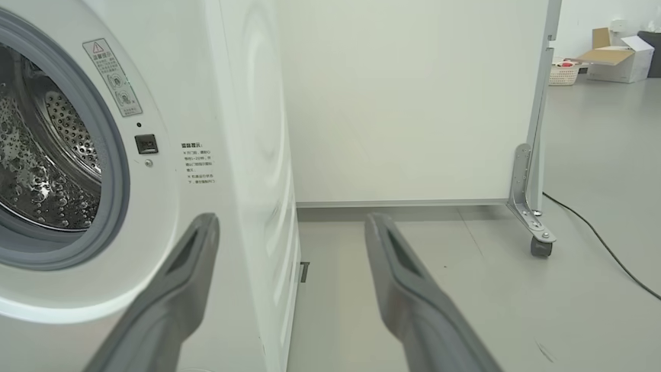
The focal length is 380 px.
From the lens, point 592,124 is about 210.6 cm away.
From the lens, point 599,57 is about 312.3 cm away.
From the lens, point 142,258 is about 45.4 cm away.
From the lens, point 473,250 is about 105.9 cm away.
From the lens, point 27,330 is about 47.8 cm away.
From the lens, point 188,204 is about 40.1 cm away.
